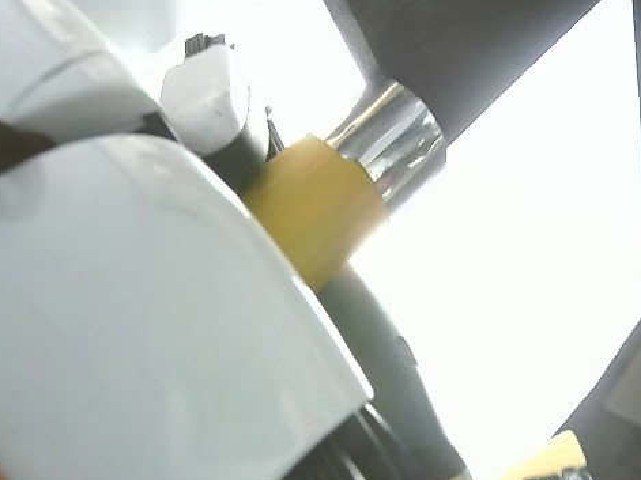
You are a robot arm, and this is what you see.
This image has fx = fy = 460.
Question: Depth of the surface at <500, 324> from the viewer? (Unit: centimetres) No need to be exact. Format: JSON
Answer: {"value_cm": 47}

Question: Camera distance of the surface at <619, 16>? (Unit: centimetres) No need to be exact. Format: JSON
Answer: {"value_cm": 41}

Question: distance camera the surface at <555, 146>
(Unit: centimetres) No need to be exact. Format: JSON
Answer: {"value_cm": 43}

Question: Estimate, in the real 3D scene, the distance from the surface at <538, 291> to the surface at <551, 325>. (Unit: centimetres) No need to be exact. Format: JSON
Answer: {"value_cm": 7}

